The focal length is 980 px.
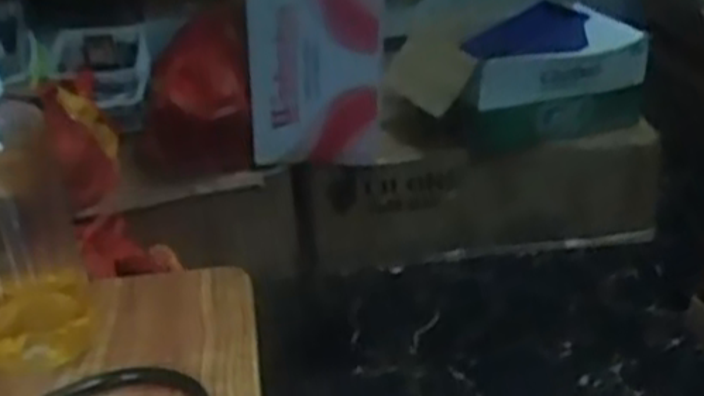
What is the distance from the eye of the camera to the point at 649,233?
2127 mm

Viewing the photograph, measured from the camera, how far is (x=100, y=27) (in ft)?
7.410

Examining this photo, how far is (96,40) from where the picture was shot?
2.242 meters

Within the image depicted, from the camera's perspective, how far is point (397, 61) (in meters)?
2.072

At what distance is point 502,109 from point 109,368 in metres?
1.382

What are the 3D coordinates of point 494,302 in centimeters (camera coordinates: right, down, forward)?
(28.1, 20.7, 192.1)

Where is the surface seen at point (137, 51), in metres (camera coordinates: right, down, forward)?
(-0.492, -0.335, 2.289)

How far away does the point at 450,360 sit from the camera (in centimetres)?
178.5

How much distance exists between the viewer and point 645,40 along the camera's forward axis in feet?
6.229

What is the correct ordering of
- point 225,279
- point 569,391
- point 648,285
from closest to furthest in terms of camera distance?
point 225,279 → point 569,391 → point 648,285

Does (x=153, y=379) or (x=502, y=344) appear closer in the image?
(x=153, y=379)

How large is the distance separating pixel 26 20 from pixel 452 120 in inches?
38.49

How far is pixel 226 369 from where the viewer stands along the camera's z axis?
23.09 inches

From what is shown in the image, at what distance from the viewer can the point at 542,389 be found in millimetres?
1691

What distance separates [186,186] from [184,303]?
1177mm

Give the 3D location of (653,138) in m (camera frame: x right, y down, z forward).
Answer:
(0.622, -0.121, 2.018)

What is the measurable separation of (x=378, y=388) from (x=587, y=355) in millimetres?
388

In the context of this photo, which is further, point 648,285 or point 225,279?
point 648,285

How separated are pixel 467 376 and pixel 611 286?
0.403 meters

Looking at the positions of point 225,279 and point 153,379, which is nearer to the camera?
point 153,379

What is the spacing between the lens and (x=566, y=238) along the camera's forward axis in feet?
6.860

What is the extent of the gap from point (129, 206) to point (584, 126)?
90.9 centimetres

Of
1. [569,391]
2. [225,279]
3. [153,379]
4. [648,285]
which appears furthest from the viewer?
[648,285]
